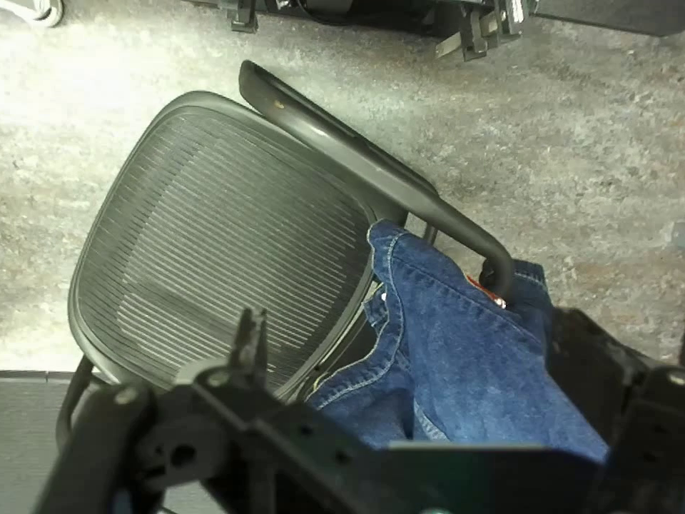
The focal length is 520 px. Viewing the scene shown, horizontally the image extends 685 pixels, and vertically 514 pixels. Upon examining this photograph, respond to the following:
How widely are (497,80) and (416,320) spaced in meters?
0.854

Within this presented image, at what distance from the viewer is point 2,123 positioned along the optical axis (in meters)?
1.180

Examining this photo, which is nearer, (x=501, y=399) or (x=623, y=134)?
(x=501, y=399)

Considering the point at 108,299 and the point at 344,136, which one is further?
the point at 108,299

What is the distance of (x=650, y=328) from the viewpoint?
1.363 metres

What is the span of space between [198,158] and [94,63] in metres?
0.538

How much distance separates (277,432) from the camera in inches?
3.53

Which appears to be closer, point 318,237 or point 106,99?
point 318,237

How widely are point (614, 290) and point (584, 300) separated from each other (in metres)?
0.073

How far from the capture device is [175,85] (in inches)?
46.24

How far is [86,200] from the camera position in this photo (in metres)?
1.240

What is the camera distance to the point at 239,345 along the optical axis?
0.434 feet

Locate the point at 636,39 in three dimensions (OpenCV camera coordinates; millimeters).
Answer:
(632, -471, 1188)

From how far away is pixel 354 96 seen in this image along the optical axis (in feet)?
3.932

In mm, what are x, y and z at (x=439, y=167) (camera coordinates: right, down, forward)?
(225, -211, 1251)

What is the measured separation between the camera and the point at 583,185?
4.168 feet

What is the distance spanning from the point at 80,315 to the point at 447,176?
0.849m
